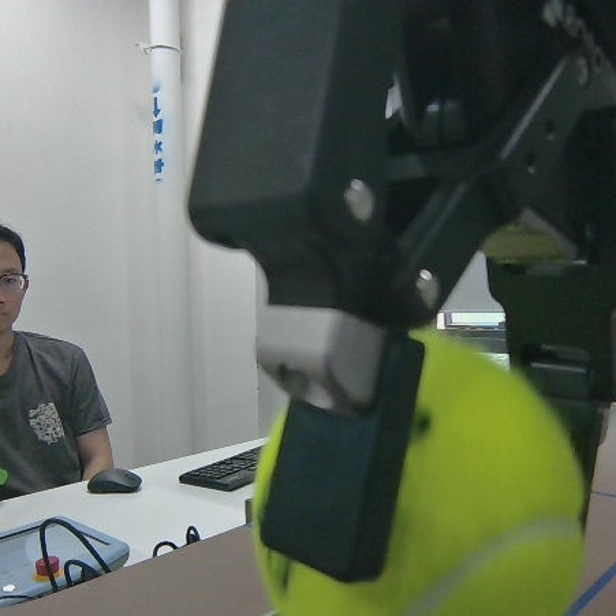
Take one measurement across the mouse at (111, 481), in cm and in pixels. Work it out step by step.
Real size: about 10.1 cm
Edges: (89, 481), (141, 481)
Size in the image = 141 - 89 = 52 px
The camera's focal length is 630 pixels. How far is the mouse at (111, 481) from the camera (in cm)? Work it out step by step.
Distance = focal length * real size / size in the image = 630 * 10.1 / 52 = 122.4 cm
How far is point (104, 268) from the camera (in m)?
2.612
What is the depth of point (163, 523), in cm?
107.9
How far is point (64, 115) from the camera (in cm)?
247.1
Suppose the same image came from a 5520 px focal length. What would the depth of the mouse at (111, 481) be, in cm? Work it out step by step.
Distance = focal length * real size / size in the image = 5520 * 10.1 / 52 = 1072.2 cm
